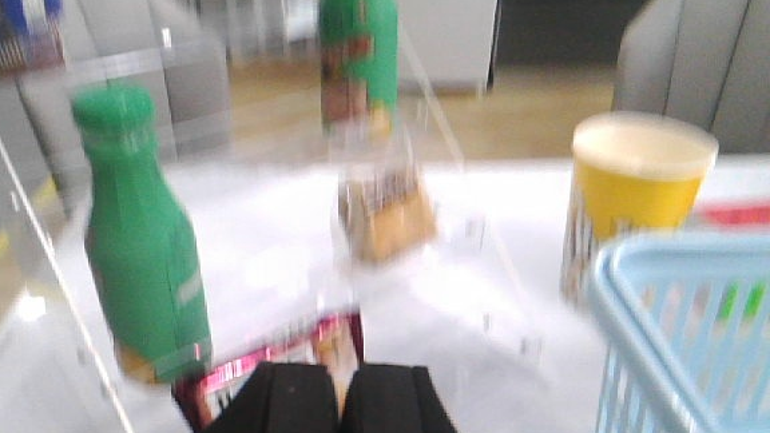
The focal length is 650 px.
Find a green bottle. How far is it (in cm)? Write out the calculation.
Pixel: (142, 243)
Edges: (101, 87), (174, 379)
Size in pixels = sqrt((174 - 101)^2 + (379 - 87)^2) = 301 px
True size ≈ 18.9 cm
Depth = focal length * true size / size in pixels = 650 * 18.9 / 301 = 40.8 cm
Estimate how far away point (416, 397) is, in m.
0.103
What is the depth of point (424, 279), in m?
0.729
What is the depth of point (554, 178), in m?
0.927
